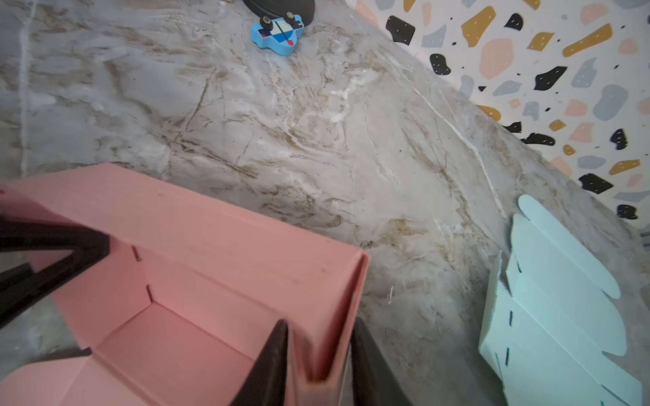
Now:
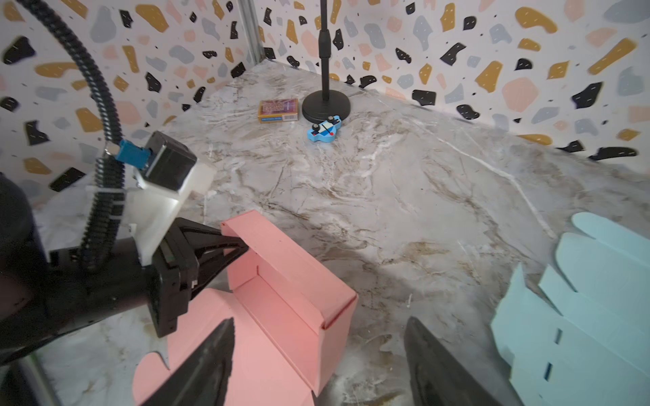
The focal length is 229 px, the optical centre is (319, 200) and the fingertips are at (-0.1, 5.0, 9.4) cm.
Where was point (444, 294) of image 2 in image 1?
[424, 284]
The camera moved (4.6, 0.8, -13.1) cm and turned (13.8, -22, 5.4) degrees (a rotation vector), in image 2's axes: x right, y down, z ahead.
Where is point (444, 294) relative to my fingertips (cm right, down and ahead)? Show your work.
Same point in image 1: (424, 284)
Lens distortion: small
With the camera's turn undone = (424, 284) rotated by (-13.8, 22, -5.4) degrees = (612, 381)
Shift in x = 612 - 444 = 168 px
Pixels from centre = 612 - 319 = 293 px
Depth = (focal length * move right - pixels from centre * move ahead) / shift = (229 * 4.6 - 293 * (-13.1)) / 168 = (1053.4 - (-3838.3)) / 168 = 4891.7 / 168 = 29.1 cm
Right of the camera: about 16.0 cm
Down from the camera: about 11.2 cm
From the fingertips = (right, down, depth) - fingertips = (16.0, 11.2, 29.1) - (-0.1, 5.0, 9.4) = (16.1, 6.2, 19.7) cm
Would the fingertips close on that exact spot? no
